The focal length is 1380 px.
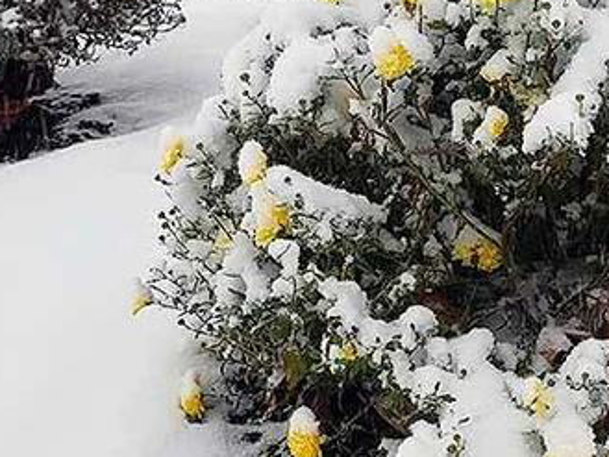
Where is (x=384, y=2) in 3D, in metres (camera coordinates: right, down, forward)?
(0.16, -0.46, 2.82)

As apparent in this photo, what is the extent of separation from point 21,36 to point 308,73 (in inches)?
103

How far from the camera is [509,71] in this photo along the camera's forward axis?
2.46m

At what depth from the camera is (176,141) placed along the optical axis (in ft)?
9.33

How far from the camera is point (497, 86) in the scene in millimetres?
2470

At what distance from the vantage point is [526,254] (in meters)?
2.66

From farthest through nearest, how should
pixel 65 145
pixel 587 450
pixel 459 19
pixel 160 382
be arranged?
1. pixel 65 145
2. pixel 160 382
3. pixel 459 19
4. pixel 587 450

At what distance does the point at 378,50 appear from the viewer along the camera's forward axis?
2462 millimetres

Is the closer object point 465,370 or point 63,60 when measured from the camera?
point 465,370

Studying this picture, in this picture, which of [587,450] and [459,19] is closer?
[587,450]

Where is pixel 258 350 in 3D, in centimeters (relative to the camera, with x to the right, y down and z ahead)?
(-9, 24, 270)

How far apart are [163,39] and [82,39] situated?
33.9 inches

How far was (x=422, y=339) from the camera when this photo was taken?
2453mm

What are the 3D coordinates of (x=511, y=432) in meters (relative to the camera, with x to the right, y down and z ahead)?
(0.34, 0.34, 2.28)

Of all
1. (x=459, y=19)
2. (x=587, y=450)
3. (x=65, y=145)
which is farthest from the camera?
(x=65, y=145)

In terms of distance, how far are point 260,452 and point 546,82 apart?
38.0 inches

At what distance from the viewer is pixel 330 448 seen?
2787 millimetres

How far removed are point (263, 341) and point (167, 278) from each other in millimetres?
397

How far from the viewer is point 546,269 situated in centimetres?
266

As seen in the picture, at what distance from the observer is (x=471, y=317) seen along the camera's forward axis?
264 cm

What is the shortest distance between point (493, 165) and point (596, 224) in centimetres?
27

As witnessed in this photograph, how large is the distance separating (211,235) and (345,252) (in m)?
0.43
